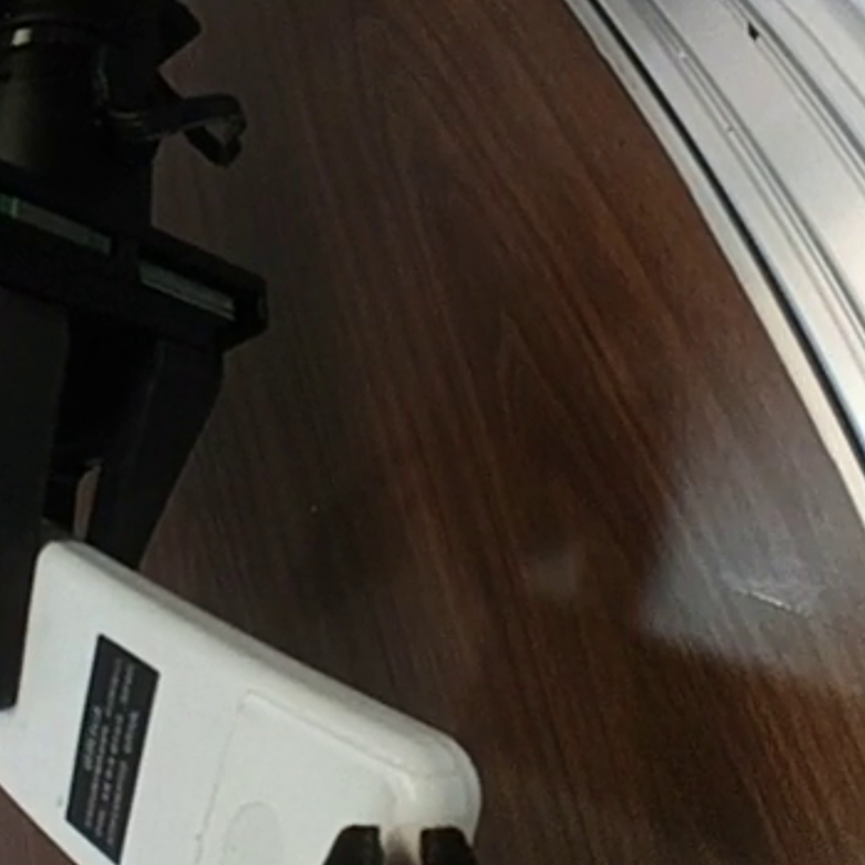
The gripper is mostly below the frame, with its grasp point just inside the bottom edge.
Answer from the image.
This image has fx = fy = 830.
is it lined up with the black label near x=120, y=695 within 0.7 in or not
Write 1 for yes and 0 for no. 0
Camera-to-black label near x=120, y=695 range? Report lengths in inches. 4.9 in.
